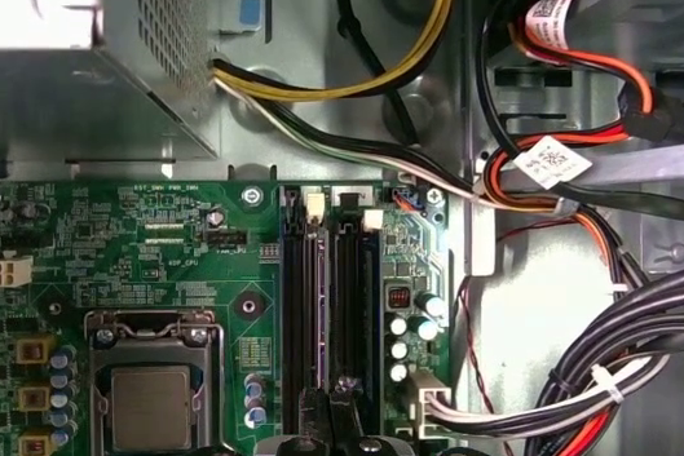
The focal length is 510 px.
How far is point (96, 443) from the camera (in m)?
0.195
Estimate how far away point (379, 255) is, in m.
0.186
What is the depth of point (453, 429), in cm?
17.5
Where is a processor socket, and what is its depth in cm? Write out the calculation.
Pixel: (150, 406)
Opposite edges: (151, 366), (151, 452)
Size in pixels = 452 - 366 = 86 px
Physical size: about 3.3 cm
Distance = focal length * physical size / size in pixels = 510 * 3.3 / 86 = 19.6 cm
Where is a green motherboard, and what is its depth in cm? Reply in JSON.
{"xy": [142, 243], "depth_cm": 20.1}
